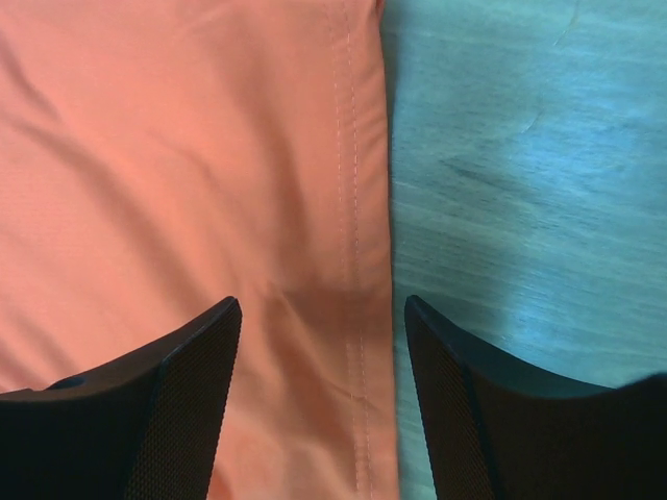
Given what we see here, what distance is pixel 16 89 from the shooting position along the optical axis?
184mm

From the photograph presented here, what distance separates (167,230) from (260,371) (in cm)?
7.6

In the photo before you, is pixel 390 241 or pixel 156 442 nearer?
pixel 156 442

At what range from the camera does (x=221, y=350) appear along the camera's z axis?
0.126 meters

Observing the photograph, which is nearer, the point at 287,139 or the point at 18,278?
the point at 287,139

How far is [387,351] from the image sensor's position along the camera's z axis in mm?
167

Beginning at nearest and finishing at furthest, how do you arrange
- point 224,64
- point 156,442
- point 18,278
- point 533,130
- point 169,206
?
point 156,442, point 533,130, point 224,64, point 169,206, point 18,278

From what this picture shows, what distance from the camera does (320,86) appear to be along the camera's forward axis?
145mm

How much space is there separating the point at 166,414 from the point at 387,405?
0.358ft

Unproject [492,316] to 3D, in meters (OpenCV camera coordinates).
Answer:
(0.057, 0.023, 0.150)

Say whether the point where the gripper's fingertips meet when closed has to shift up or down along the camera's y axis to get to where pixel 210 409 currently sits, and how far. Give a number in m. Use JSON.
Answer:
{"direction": "down", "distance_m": 0.025}

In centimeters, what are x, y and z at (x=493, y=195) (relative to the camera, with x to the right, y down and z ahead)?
(5.3, -1.9, 13.8)

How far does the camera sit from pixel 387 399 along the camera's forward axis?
0.173 meters

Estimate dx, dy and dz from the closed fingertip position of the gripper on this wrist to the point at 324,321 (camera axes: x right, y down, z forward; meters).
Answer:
(0.001, 0.009, 0.022)

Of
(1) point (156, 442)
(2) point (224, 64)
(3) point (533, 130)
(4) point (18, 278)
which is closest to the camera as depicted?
(1) point (156, 442)

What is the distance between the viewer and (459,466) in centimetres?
8.7

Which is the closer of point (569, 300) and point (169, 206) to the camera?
point (569, 300)

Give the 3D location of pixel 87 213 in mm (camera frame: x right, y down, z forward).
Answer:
(-117, -19, 193)

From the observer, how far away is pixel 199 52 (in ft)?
0.506

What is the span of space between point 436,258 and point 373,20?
0.084m

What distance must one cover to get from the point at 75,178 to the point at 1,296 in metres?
0.098

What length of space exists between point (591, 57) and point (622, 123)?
0.071 feet

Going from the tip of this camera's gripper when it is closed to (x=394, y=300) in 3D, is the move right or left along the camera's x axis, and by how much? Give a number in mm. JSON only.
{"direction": "right", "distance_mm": 28}

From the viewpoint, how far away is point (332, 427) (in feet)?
0.608

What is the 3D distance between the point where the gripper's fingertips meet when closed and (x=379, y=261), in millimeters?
28

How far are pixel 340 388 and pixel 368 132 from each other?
0.107 m

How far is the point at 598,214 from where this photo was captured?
5.14 inches
